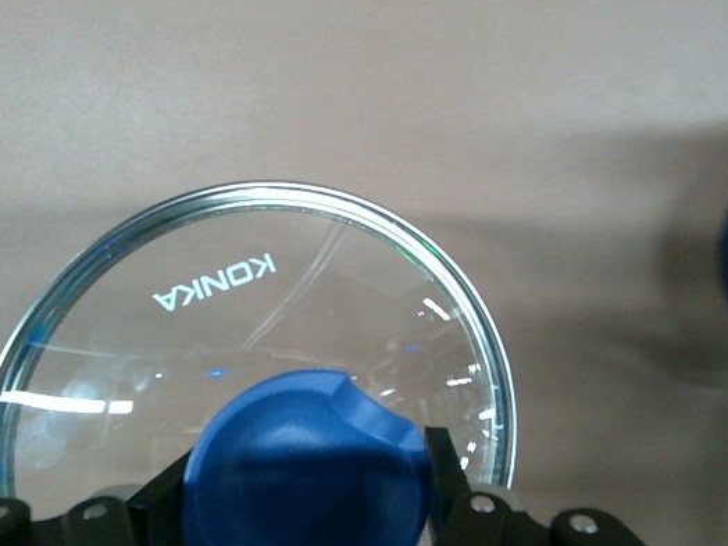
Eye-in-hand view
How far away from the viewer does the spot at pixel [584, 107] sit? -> 32.3 centimetres, roughly.
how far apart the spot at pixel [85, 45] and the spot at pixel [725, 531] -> Looks like 52.3 centimetres.
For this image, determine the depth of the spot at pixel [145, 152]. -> The camera is 33.1 centimetres from the spot at pixel [145, 152].
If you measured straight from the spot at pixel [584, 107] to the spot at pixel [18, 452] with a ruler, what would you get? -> About 34.3 centimetres.
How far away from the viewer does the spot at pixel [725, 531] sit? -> Looks like 36.8 centimetres.
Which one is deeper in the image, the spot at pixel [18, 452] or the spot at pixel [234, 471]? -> The spot at pixel [18, 452] is further.
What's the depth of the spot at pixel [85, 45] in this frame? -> The camera is 32.1 centimetres from the spot at pixel [85, 45].
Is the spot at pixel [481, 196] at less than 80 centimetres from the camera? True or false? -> true
